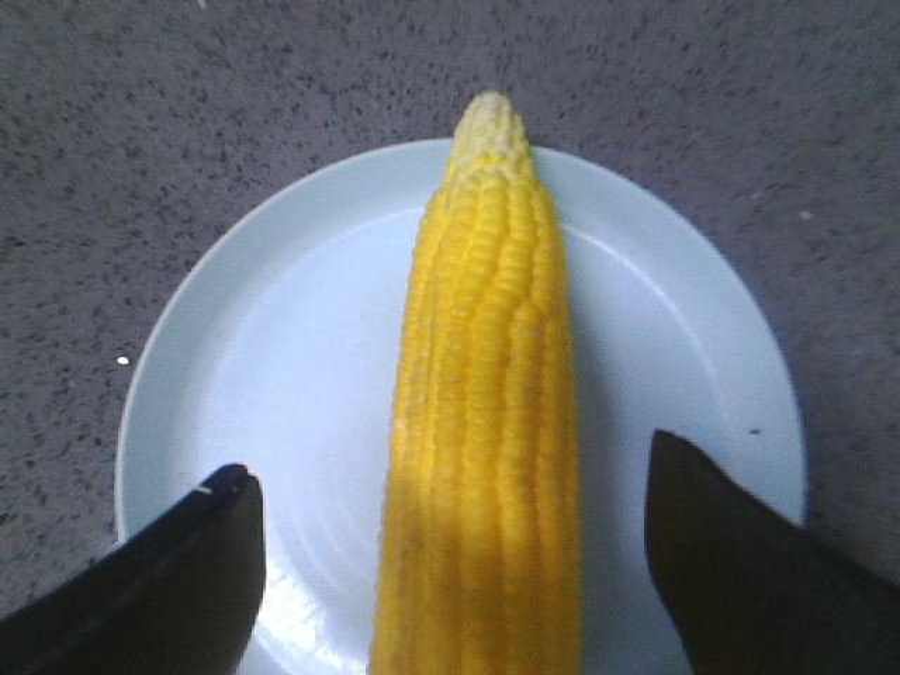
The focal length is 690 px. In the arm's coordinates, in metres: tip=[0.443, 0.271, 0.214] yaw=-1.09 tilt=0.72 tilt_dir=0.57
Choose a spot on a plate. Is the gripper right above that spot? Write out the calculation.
Plate: pixel (263, 373)
Where the gripper would land: (477, 527)
Error right in the image ≈ -0.064 m
Error up in the image ≈ 0.049 m
Image right, in the arm's axes = (cos(yaw), sin(yaw)) = (cos(-1.09), sin(-1.09)) = (0.462, -0.887)
Image up, in the arm's axes = (-sin(yaw), cos(yaw)) = (0.887, 0.462)
Move = error right * image right + error up * image up = -0.064 * (0.462, -0.887) + 0.049 * (0.887, 0.462) = (0.014, 0.079) m
Goal = tip + move = (0.443, 0.271) + (0.014, 0.079) = (0.457, 0.350) m
Length of the move = sqrt(0.014^2 + 0.079^2) = 0.080 m
Lined up (within 0.02 m)? 0.080 >= 0.02, so no
